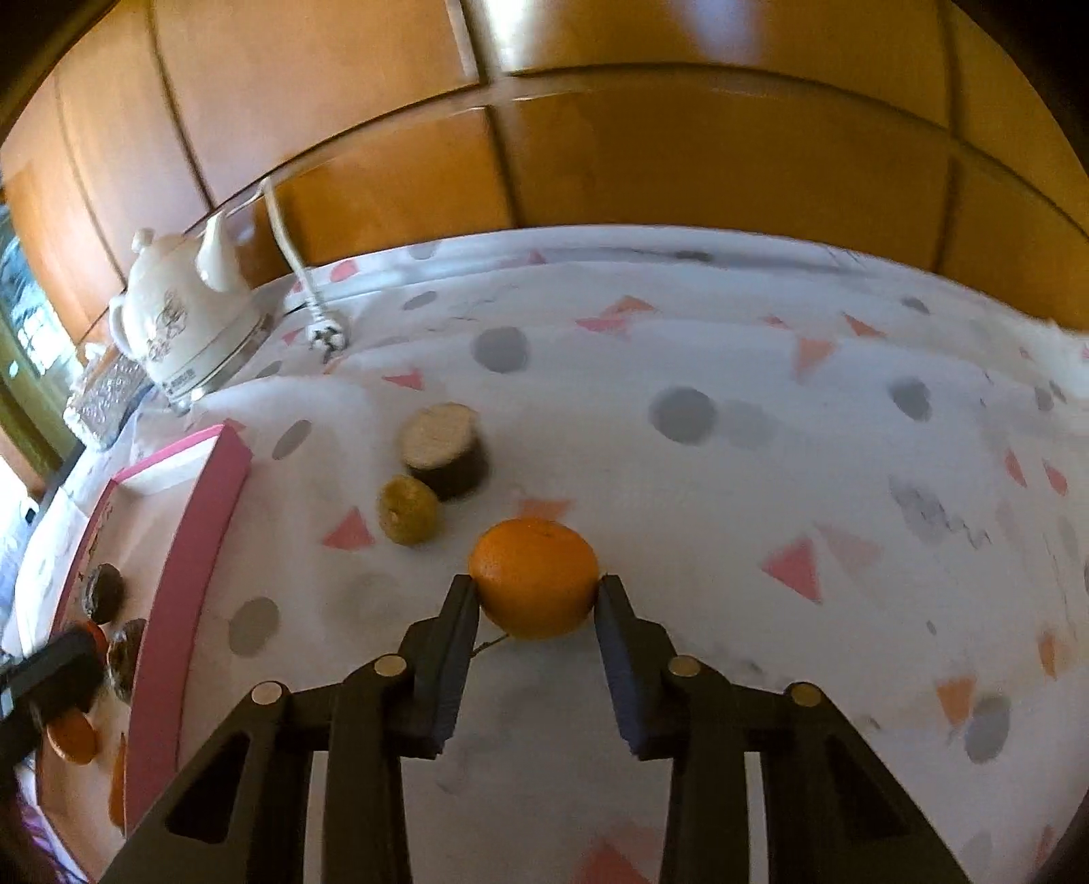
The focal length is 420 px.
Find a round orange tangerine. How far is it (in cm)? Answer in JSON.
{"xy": [533, 576], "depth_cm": 11.0}
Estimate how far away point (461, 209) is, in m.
0.310
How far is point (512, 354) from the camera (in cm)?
21.5
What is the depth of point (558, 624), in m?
0.112
